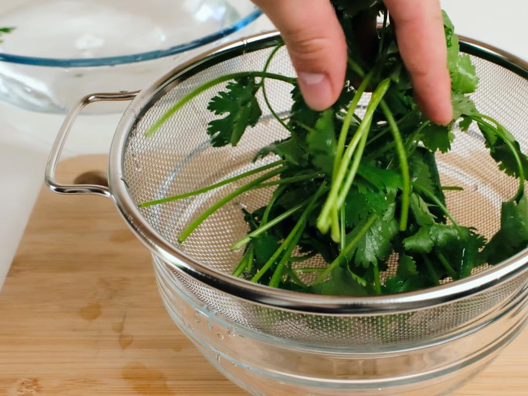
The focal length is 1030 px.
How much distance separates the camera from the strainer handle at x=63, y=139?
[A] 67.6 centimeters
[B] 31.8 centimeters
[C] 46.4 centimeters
[C] 46.4 centimeters
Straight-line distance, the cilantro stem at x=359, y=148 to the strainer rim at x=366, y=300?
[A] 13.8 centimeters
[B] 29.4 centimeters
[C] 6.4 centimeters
[C] 6.4 centimeters
